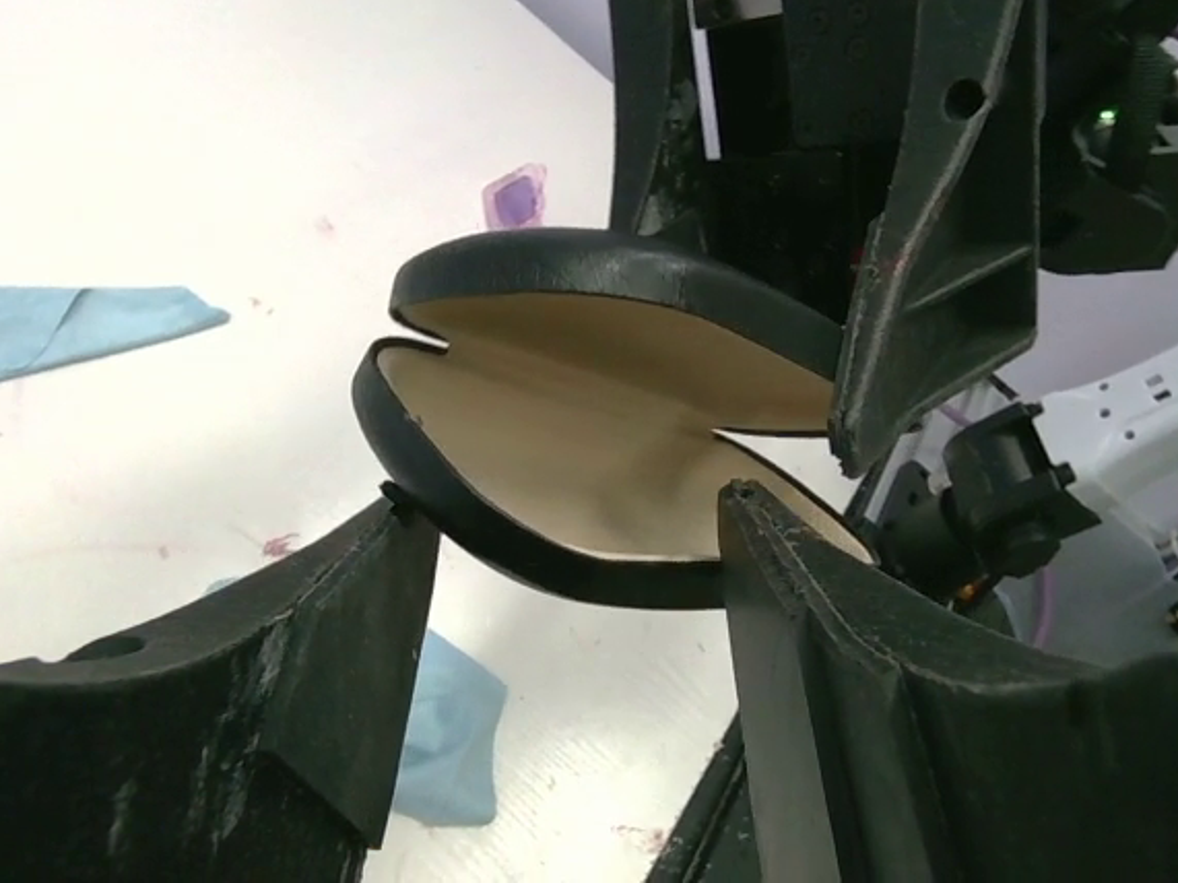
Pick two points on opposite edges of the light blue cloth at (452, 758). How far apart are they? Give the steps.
Physical span ~ 7.4 cm
Edges: (440, 825), (472, 659)
Span in pixels = sqrt((472 - 440)**2 + (825 - 659)**2) = 169 px
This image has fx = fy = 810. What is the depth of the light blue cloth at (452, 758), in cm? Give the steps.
Depth = focal length * physical span / span in pixels = 810 * 7.4 / 169 = 35.5 cm
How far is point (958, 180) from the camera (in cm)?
18.5
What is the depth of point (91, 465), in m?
0.37
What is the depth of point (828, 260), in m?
0.23
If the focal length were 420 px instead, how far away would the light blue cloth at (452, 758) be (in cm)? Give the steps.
Depth = focal length * physical span / span in pixels = 420 * 7.4 / 169 = 18.4 cm
